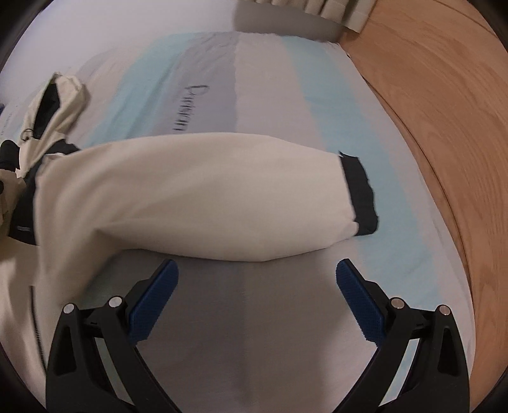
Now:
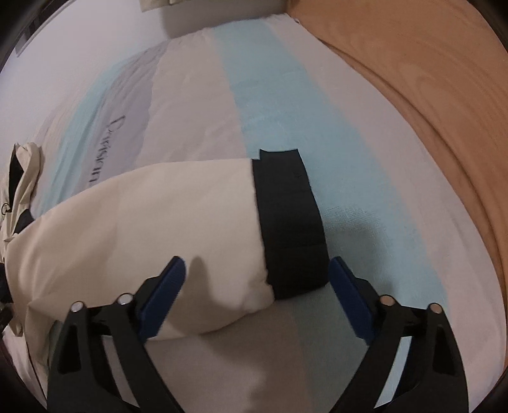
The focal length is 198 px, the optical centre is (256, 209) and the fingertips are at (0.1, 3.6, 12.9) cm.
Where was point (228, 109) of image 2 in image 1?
[305, 114]
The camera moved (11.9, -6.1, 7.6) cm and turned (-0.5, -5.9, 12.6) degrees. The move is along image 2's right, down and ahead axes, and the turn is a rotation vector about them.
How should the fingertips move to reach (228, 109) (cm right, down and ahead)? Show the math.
Match in image 1: (305, 114)
Lens distortion: too large to triangulate
Depth by eye ≈ 22.6 cm
Right of the camera ≈ -3.6 cm
Down from the camera ≈ -12.8 cm
Offset = (right, down, depth) - fingertips = (-3.6, -12.8, 22.6) - (0.1, 3.6, 12.9) = (-3.7, -16.4, 9.7) cm
Between the fingers? no
